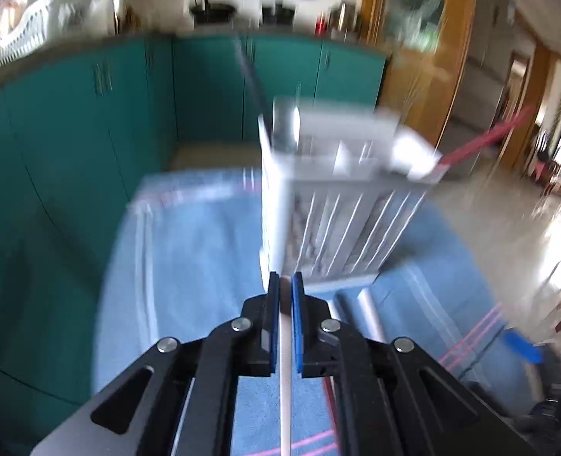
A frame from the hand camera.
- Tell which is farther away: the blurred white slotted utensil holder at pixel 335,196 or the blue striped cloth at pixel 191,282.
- The blue striped cloth.
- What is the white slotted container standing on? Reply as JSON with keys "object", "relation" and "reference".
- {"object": "white slotted container", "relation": "on", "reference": "blue striped cloth"}
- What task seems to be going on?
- The gripper seems to be moving a thin stick to or from the white slotted container.
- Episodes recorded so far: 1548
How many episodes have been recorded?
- 1548 episodes
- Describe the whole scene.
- A black gripper holds a thin, pale stick upright in a kitchen with green cabinets. Ahead of it, a white slotted container with utensils in it stands on a blue striped cloth. The background is blurred, with a counter along the back and a shiny floor to the right.
